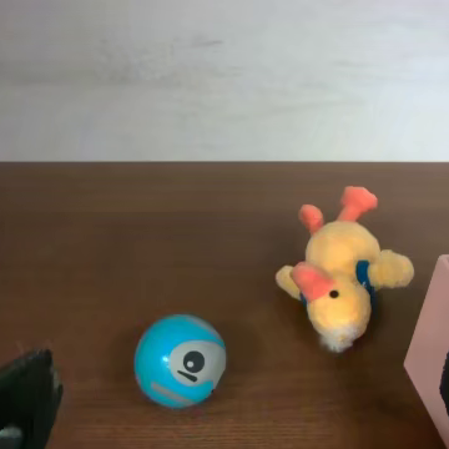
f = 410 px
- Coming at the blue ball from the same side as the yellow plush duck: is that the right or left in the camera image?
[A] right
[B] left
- [A]
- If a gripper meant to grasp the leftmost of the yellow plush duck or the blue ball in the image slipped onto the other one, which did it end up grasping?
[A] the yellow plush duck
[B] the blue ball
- [A]
